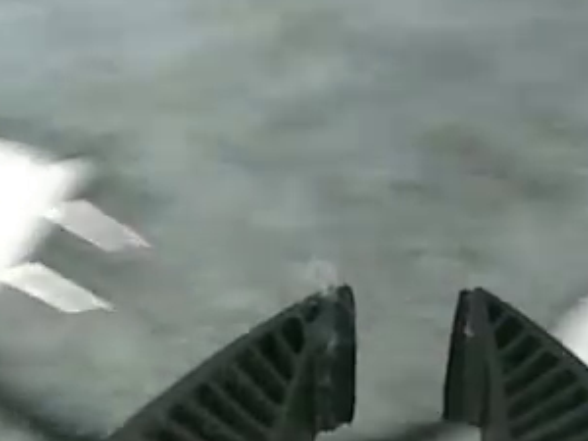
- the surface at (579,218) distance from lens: 7.1 in.
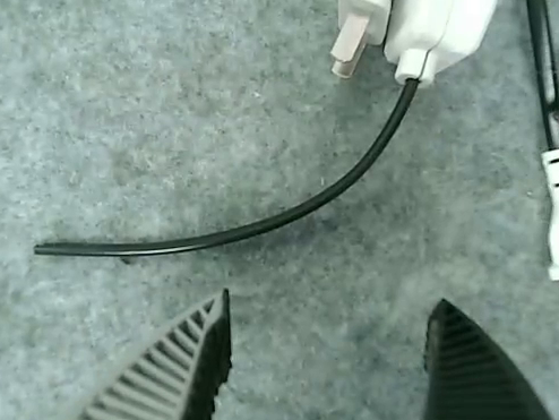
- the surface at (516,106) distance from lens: 5.5 in.
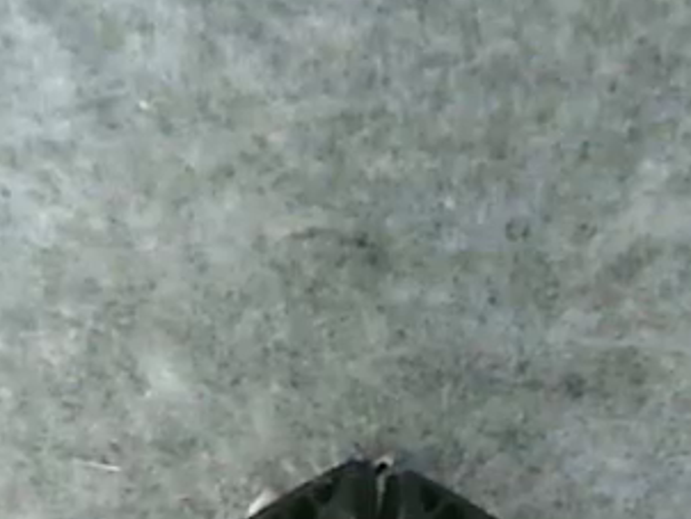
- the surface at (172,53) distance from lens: 4.9 in.
